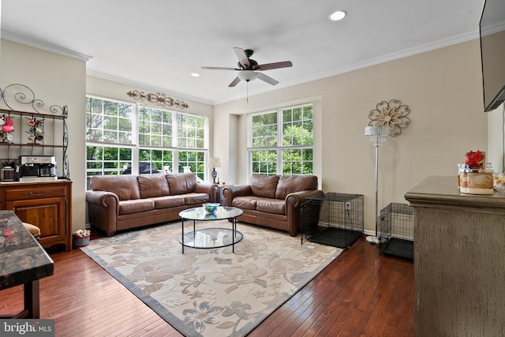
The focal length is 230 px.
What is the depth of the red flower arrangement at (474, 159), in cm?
102.8
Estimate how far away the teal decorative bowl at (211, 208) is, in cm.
327.9
